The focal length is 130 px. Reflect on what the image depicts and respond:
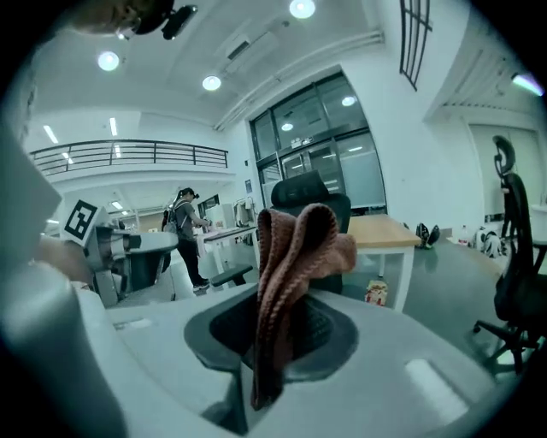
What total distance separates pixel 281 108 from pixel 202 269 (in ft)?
16.69

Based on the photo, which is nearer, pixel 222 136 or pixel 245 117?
pixel 245 117

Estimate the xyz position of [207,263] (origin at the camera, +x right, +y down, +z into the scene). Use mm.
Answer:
(-1580, 1008, 2752)

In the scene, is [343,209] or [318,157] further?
[318,157]

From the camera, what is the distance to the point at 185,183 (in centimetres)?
372.7

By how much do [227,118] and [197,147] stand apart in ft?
5.18

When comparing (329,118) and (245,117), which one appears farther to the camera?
(245,117)

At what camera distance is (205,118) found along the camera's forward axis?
3.81 m

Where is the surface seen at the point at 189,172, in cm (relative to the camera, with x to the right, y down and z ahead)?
(-260.6, -147.9, 340.1)

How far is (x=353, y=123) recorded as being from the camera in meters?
2.35

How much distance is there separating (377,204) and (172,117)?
6589 millimetres

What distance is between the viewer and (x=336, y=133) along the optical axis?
263.1 centimetres

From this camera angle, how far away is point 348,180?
276.2 cm

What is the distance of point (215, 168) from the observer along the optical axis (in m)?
4.02

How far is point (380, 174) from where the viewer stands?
7.539 ft

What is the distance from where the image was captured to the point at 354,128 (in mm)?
2367

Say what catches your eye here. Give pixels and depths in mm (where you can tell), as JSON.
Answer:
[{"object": "chair", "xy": [308, 192], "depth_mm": 665}, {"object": "cloth", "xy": [296, 257]}]

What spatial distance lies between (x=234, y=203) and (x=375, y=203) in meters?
4.32
